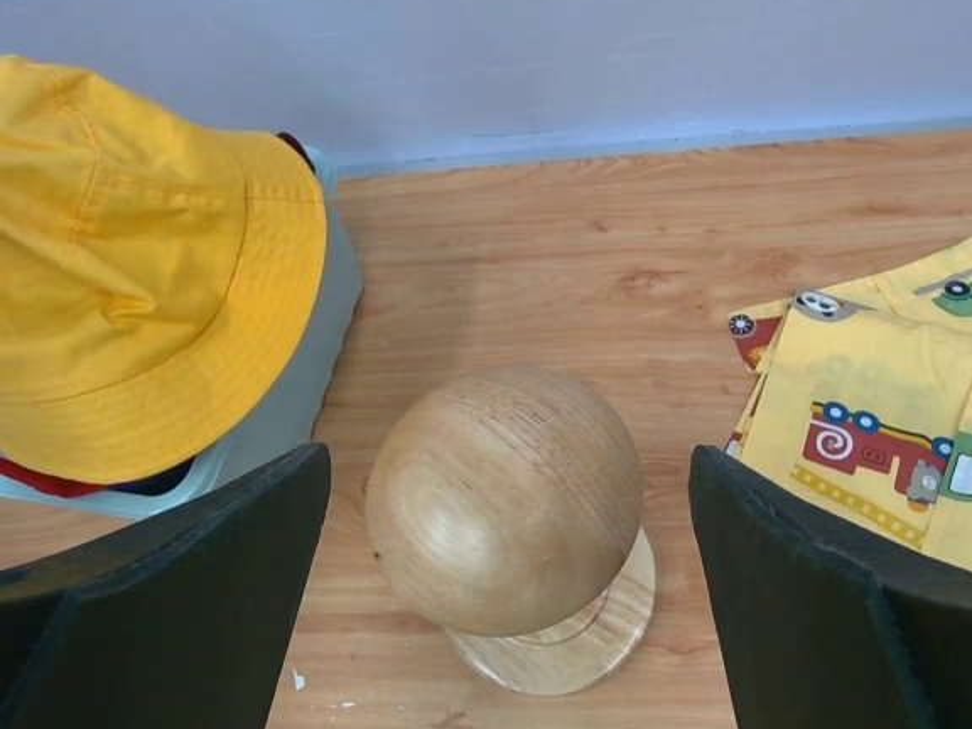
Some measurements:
[request] To centre the yellow fabric bucket hat in the frame, would a left or right pan of the camera help?
[reply] left
[request] If the gripper shifted slightly left, as seen from its camera, would its distance to the yellow fabric bucket hat become smaller or larger?
[reply] smaller
[request] Would cropping away the left half of the photo leave the part of the cloth at (913, 407) in it?
[reply] yes
